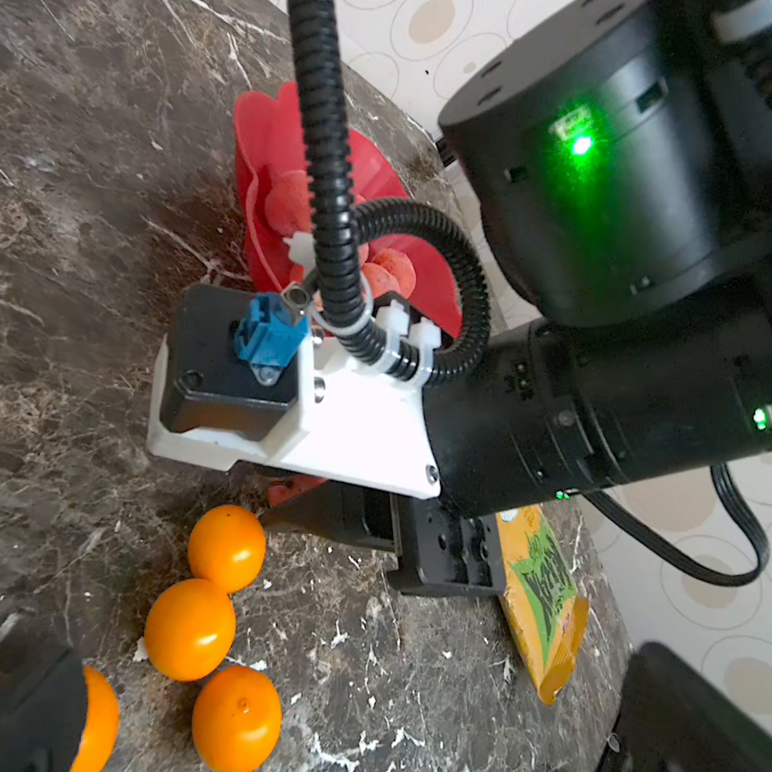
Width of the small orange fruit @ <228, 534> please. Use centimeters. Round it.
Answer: About 3 cm
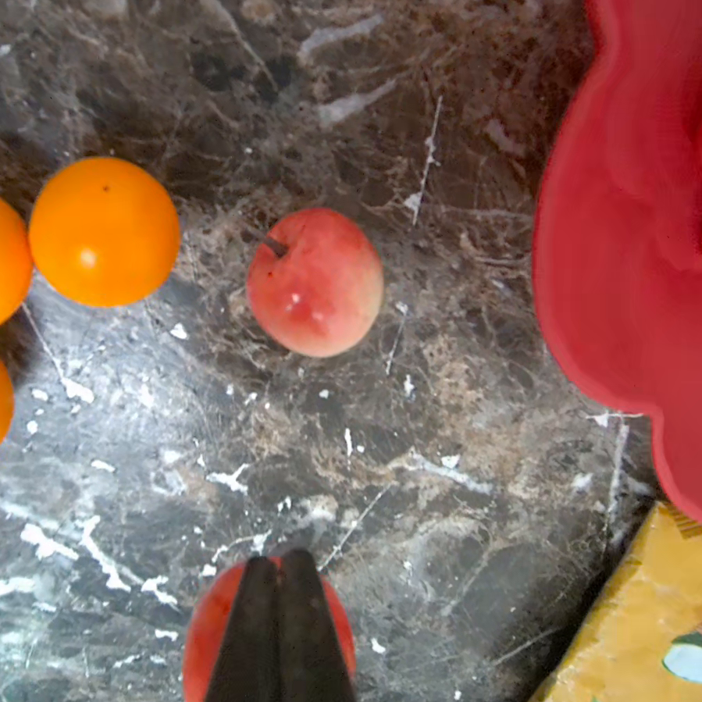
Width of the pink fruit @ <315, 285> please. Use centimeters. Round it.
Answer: About 3 cm
